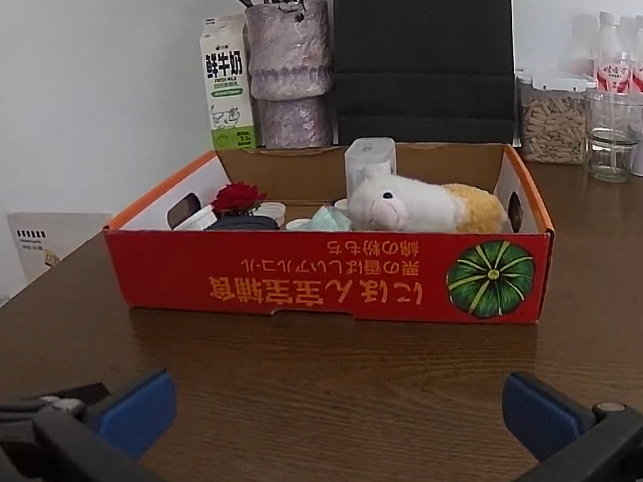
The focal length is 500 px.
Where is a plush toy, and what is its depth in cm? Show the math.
Position in the image: (386, 202)
Edge pixels: (349, 199), (502, 206)
Size in pixels = √((502 - 349)² + (206 - 199)²) = 153 px
True size ≈ 11.8 cm
Distance from the camera = focal length × true size / size in pixels = 500 × 11.8 / 153 = 38.6 cm
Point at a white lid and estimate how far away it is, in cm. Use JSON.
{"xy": [551, 79], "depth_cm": 61.4}
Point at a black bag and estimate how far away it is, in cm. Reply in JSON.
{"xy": [420, 9], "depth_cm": 63.1}
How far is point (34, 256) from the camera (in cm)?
121.1
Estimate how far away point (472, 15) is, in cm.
60.7
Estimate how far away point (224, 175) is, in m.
0.56
